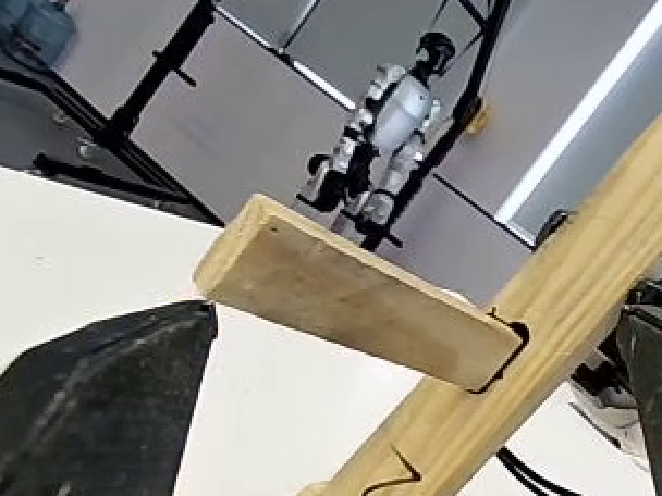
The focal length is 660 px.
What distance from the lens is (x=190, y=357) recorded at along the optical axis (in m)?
0.095

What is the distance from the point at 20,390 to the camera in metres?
0.072

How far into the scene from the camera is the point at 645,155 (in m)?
0.181

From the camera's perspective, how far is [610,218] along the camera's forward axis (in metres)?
0.184

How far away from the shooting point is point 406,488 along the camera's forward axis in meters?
0.198

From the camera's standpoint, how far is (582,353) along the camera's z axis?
0.612 ft

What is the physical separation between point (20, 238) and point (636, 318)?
0.455m

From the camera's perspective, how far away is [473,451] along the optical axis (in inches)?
7.51

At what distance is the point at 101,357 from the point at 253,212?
5.3 centimetres

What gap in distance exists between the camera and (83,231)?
0.539 metres

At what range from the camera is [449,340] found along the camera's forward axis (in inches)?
6.81

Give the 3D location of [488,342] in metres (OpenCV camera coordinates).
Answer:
(0.044, 0.027, 0.181)

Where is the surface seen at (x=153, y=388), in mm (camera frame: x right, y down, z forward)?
(-21, 17, 85)

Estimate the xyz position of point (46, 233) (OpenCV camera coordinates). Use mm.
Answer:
(-194, -9, 499)
